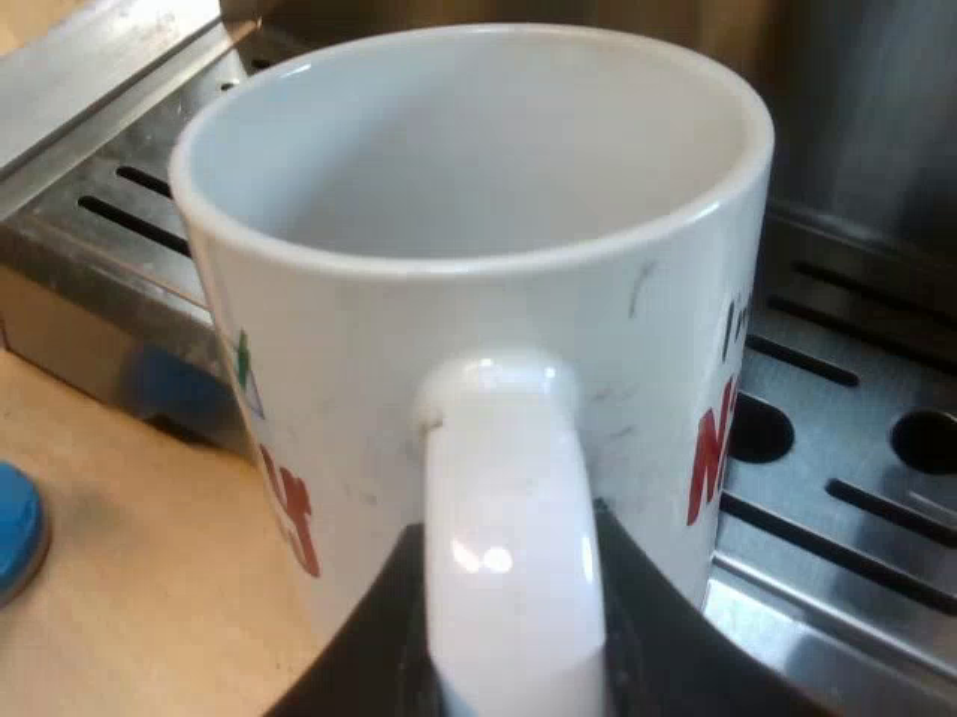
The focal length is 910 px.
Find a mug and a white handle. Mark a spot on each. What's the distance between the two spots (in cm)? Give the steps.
Mug: pixel (473, 238), depth ≈ 17.7 cm
White handle: pixel (513, 574), depth ≈ 8.4 cm
Gap across the image ≈ 4.5 cm
Depth gap = 17.7 - 8.4 = 9.3 cm
Total distance = sqrt(gap across the image^2 + depth gap^2) = sqrt(4.5^2 + 9.3^2) = 10.3 cm
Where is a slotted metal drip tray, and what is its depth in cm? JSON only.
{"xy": [835, 578], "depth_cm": 19.6}
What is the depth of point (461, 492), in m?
0.09
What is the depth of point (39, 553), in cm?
25.9
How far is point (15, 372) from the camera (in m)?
0.30
